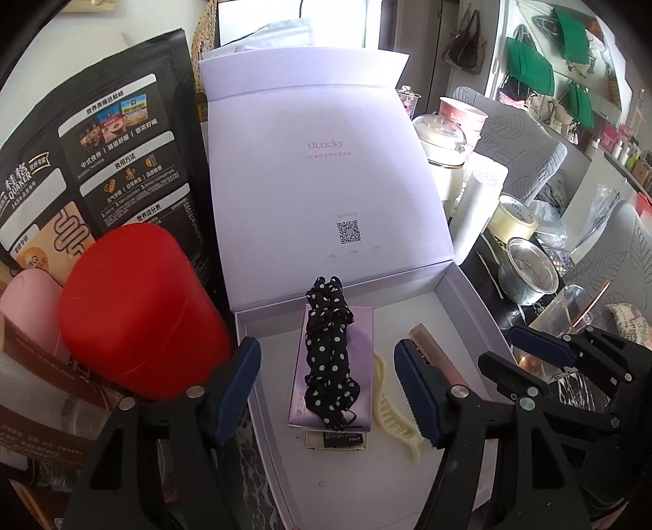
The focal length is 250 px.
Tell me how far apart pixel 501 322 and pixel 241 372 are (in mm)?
308

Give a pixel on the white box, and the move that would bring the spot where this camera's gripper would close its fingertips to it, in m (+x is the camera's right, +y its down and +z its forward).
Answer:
(469, 310), offset (0.149, 0.001, 0.095)

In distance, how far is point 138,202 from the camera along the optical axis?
15.1 centimetres

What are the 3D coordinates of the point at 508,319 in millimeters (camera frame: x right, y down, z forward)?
(240, 57, 259)

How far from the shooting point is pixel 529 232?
316 millimetres

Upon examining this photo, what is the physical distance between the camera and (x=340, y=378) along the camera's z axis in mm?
128

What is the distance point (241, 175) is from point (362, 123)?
13.5 centimetres

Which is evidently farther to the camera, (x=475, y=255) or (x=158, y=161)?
(x=475, y=255)

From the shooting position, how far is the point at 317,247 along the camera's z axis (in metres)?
0.209

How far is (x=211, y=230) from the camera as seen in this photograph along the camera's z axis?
225 mm

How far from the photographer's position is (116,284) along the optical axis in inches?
3.84

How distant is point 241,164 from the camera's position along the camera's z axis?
201mm

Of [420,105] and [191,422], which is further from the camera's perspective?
[420,105]

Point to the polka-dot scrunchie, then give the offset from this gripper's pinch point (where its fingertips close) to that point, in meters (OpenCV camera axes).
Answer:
[331, 359], offset (0.004, 0.011, 0.003)

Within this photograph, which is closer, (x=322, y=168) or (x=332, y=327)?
(x=332, y=327)

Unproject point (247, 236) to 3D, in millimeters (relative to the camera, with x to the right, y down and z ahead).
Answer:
(-64, -33, 199)

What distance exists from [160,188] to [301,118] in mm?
149

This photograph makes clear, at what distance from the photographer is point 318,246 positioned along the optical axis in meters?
0.209

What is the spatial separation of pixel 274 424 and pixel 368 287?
0.492ft

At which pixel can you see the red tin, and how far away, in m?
[139,314], 0.094 m
